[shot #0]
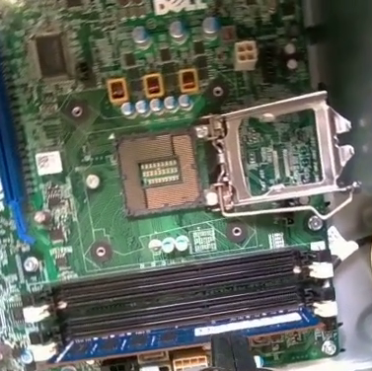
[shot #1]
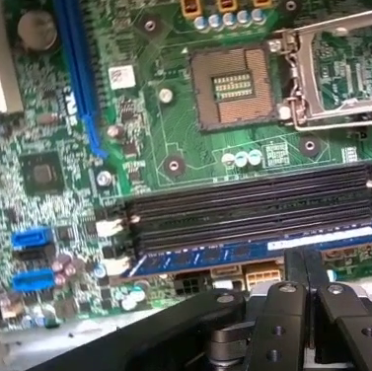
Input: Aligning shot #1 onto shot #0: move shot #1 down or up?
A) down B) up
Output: A) down
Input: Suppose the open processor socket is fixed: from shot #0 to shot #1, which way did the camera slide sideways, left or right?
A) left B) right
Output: A) left
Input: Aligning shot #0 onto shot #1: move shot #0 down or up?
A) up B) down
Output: A) up
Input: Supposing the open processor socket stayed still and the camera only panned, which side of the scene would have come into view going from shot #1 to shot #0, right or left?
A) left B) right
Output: B) right
